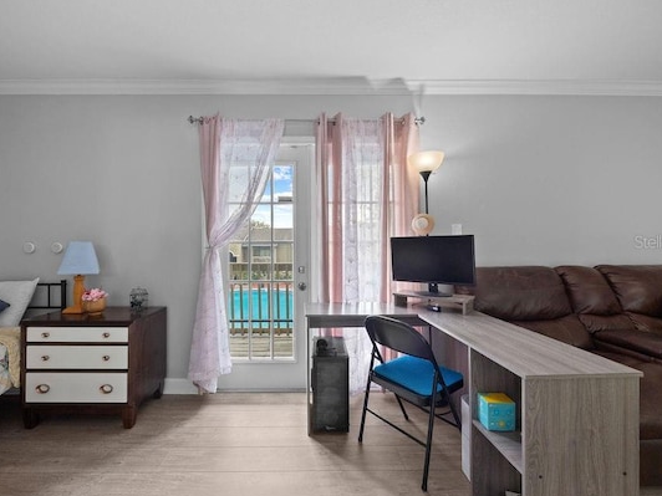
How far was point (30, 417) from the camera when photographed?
2.24 m

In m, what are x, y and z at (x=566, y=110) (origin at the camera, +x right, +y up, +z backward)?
(2.00, 1.18, -3.07)

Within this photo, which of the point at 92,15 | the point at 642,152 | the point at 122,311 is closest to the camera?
the point at 92,15

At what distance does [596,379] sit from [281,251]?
222 centimetres

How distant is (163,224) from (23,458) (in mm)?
1730

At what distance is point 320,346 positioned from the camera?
2362mm

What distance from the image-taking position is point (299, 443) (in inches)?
85.9

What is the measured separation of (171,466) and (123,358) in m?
0.78

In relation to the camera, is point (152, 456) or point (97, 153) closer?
point (152, 456)

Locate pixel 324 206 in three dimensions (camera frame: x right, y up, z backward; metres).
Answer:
(-0.06, 0.34, -2.83)

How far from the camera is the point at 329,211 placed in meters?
2.85

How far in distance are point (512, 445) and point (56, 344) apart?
270 centimetres

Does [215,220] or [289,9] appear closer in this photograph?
[289,9]

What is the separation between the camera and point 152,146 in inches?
111

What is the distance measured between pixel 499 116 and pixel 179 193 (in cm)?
279

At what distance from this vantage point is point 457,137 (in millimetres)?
2997

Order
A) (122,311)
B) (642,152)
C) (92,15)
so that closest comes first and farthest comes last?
(92,15), (122,311), (642,152)

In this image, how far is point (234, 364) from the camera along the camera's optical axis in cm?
291

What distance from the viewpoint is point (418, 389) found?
189 cm

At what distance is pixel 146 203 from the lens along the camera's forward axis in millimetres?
2813

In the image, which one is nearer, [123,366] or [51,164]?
[123,366]

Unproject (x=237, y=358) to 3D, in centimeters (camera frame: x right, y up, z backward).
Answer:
(-81, -95, -293)

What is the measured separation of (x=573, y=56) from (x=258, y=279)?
292 cm
